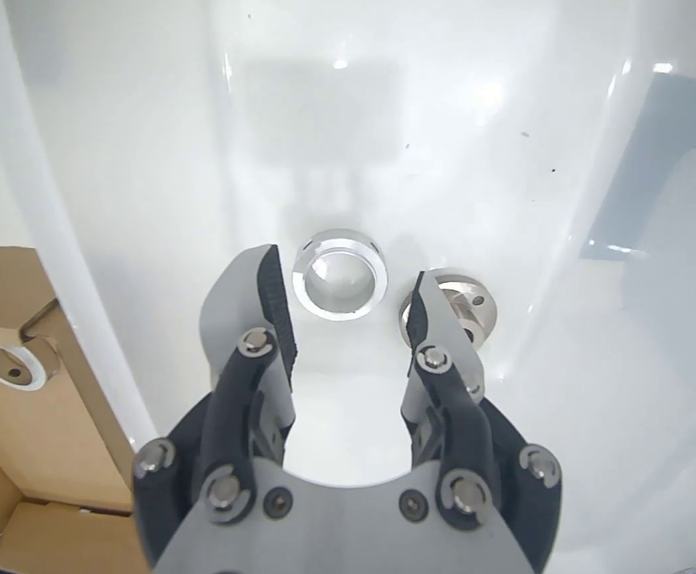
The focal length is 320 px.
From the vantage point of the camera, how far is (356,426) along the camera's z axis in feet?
0.809

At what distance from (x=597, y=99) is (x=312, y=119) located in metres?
0.129

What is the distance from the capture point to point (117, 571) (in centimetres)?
28.1

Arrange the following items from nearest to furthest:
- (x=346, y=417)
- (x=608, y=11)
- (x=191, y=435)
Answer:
(x=191, y=435)
(x=608, y=11)
(x=346, y=417)

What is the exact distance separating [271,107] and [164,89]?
1.85 inches

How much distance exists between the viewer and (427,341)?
0.100 m

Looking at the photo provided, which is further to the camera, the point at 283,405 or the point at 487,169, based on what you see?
the point at 487,169

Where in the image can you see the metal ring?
(340, 285)

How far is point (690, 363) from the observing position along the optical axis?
22.4 centimetres

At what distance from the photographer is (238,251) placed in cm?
17.1

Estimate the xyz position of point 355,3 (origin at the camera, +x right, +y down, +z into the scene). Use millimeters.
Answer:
(3, -111, 118)

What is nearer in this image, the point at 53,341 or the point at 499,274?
the point at 53,341

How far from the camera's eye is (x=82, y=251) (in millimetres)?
170

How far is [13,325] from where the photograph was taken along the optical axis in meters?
0.116

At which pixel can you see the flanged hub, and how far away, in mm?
(467, 306), 175 mm

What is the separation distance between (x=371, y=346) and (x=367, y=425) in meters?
0.080

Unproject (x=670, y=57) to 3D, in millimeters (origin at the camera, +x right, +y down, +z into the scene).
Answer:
(144, -102, 125)

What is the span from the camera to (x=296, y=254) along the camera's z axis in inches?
6.79

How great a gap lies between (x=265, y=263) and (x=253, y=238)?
0.059 meters
